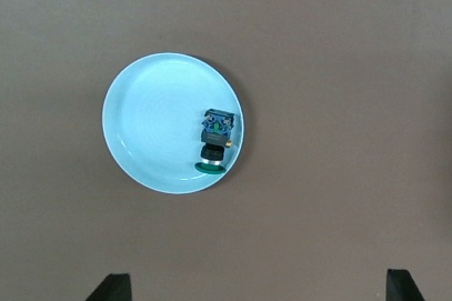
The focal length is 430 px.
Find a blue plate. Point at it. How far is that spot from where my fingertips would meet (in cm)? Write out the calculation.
Where the fingertips would meet: pixel (261, 278), depth ≈ 16.4 cm
Blue plate: pixel (158, 100), depth ≈ 56.0 cm
Forward = object depth - fingertip depth = 56.0 - 16.4 = 39.6 cm
Right of the fingertips ≈ -16.0 cm
Down from the fingertips ≈ -8.2 cm
Total distance = sqrt(forward^2 + right^2 + down^2) = sqrt(39.6^2 + (-16.0)^2 + (-8.2)^2) = 43.5 cm
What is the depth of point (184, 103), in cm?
55.8
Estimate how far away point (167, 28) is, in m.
0.542
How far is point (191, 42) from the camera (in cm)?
54.3
